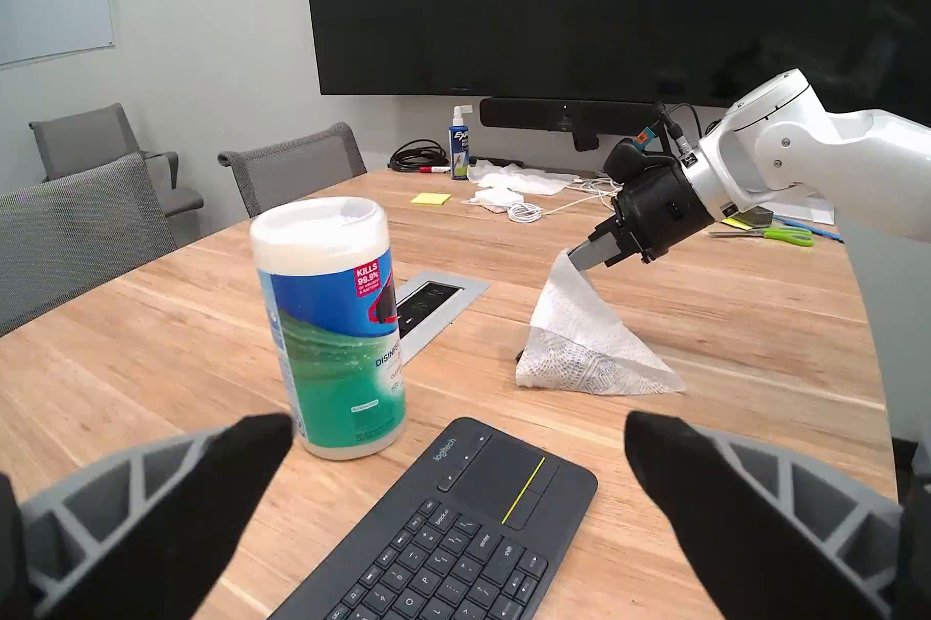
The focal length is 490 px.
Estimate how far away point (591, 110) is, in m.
1.16
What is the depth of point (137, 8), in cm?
199.5
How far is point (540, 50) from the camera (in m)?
1.17
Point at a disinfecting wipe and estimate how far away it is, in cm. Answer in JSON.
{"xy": [319, 248], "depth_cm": 34.6}
